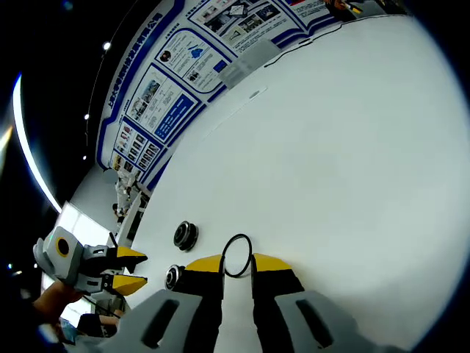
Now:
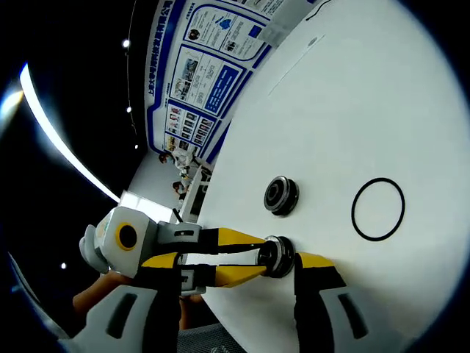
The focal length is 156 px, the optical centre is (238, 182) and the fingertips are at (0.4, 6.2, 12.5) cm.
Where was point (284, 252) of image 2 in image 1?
[180, 276]
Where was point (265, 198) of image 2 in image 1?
[174, 236]
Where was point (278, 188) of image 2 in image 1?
[182, 230]
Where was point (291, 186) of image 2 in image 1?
[191, 230]
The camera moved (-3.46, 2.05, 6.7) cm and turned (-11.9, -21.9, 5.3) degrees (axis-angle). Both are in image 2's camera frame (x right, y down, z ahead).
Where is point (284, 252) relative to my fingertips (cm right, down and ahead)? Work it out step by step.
Same point in image 1: (180, 276)
Lens distortion: too large to triangulate
Estimated depth ~ 12.2 cm
Right of the camera ~ 4.1 cm
Down from the camera ~ 6.1 cm
Offset = (right, down, depth) - fingertips = (4.1, 6.1, 12.2) - (0.4, 6.2, 12.5) = (3.7, -0.1, -0.3) cm
Would closing now pinch that exact spot? maybe
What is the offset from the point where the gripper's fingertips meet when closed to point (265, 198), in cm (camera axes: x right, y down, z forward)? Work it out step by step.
Same point in image 1: (174, 236)
Lens distortion: too large to triangulate
Estimated depth ~ 18.2 cm
Right of the camera ~ 3.3 cm
Down from the camera ~ 2.0 cm
Offset = (right, down, depth) - fingertips = (3.3, 2.0, 18.2) - (0.4, 6.2, 12.5) = (2.9, -4.2, 5.7) cm
Would closing now pinch that exact spot? no
